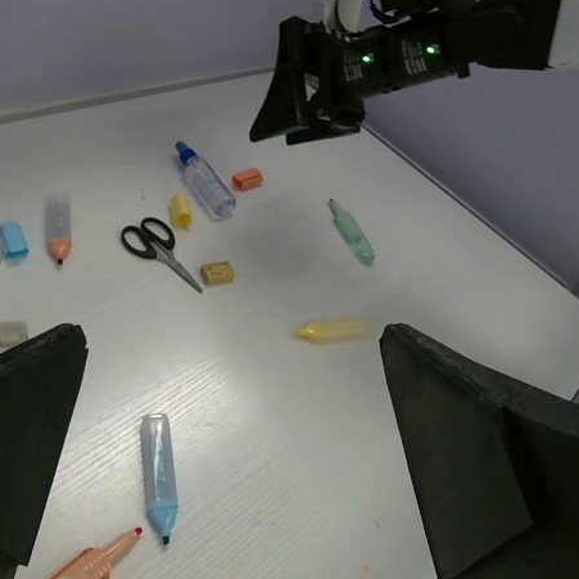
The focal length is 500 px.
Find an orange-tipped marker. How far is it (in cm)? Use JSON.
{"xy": [58, 206], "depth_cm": 55.4}
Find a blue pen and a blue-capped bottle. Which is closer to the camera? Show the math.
Blue pen: at (158, 453), depth ≈ 40.8 cm
Blue-capped bottle: at (206, 184), depth ≈ 62.8 cm
Depths: 40.8 < 62.8
Answer: blue pen
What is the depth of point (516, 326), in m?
0.65
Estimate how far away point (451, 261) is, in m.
0.70
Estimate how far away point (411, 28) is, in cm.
41.6
